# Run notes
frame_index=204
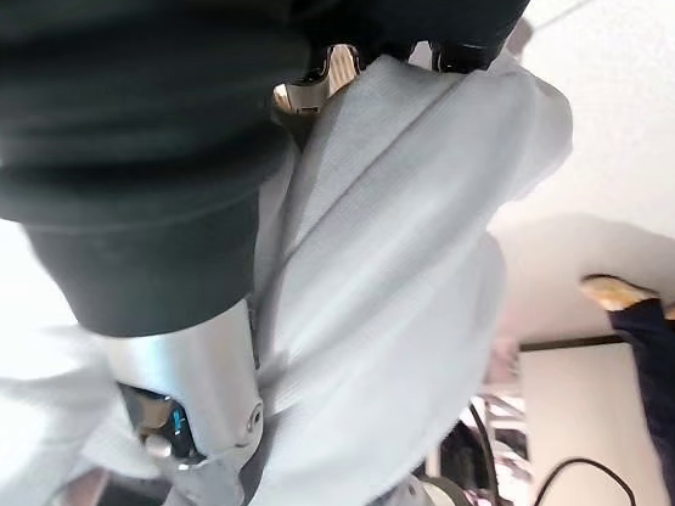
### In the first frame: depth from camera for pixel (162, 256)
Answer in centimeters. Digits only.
8.2

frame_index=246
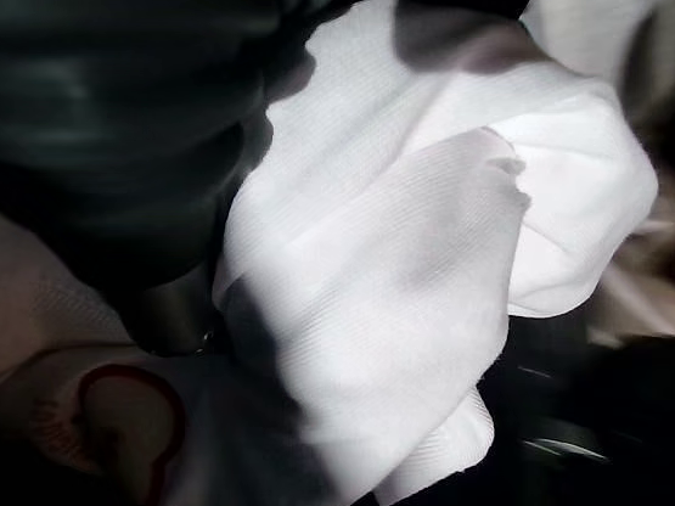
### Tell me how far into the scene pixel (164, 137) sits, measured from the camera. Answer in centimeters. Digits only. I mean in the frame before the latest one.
7.2

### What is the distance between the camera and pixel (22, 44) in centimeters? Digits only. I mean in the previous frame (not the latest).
7.6

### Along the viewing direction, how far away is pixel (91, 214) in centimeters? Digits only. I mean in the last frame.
7.0

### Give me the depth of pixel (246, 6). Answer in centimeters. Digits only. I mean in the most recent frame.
6.2

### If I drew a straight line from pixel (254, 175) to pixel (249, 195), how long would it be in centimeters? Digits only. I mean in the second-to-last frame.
0.5

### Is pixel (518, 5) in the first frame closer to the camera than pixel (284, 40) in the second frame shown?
no

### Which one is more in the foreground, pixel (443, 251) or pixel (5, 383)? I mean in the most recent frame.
pixel (443, 251)

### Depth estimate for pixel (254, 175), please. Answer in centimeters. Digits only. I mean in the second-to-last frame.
8.4

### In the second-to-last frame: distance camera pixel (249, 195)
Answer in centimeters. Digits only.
8.6

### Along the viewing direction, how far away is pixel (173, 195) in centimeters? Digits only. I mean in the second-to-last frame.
7.4

